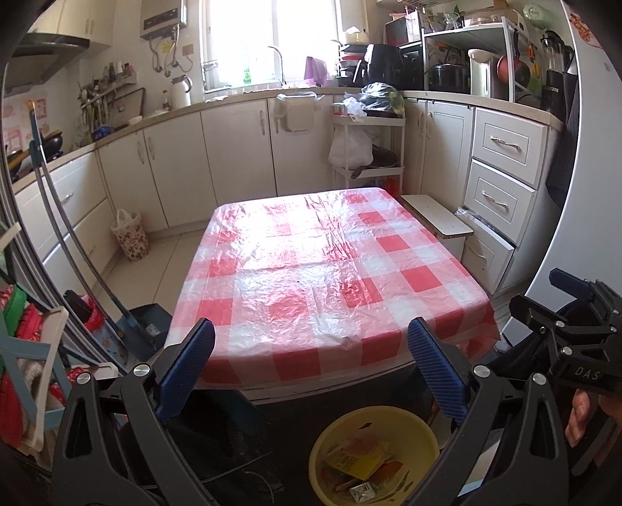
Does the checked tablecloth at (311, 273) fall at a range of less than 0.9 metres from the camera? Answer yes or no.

yes

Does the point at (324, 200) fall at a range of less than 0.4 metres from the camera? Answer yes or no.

no

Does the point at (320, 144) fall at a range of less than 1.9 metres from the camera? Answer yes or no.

yes

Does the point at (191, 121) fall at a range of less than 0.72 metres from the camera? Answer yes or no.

no

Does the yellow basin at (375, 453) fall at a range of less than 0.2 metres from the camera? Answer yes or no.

no

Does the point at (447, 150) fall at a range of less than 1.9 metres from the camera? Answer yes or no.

yes

